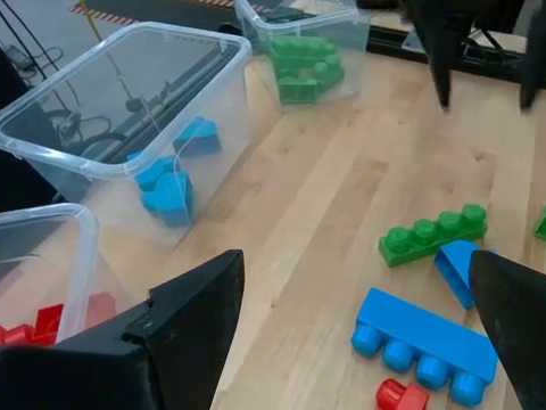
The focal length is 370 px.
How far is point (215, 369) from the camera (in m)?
0.088
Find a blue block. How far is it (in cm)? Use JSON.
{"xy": [454, 353], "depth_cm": 33.1}
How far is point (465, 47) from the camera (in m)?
0.692
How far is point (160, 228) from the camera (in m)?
0.433
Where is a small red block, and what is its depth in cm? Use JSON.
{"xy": [18, 336], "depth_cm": 34.2}
